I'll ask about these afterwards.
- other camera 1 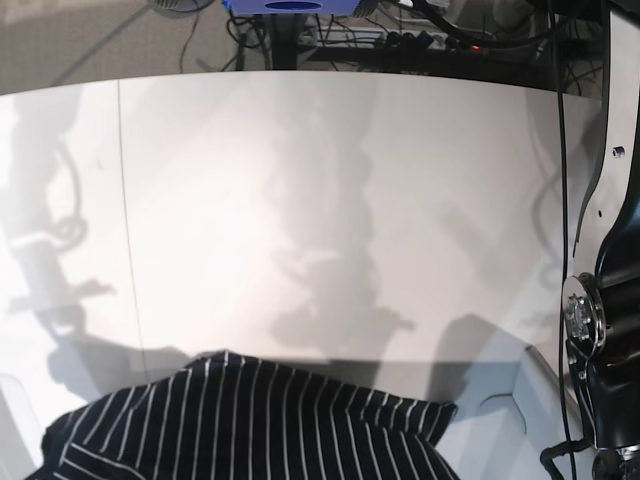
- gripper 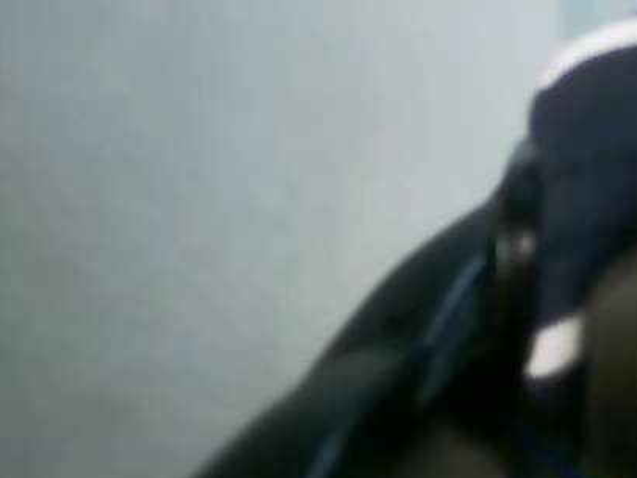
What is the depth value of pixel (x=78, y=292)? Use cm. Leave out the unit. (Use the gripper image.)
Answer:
16.2
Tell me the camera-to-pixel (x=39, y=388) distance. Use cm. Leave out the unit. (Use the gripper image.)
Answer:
15.3
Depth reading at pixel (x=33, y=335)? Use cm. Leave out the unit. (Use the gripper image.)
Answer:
15.4
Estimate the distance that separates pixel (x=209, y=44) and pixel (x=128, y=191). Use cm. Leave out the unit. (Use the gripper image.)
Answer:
4.6
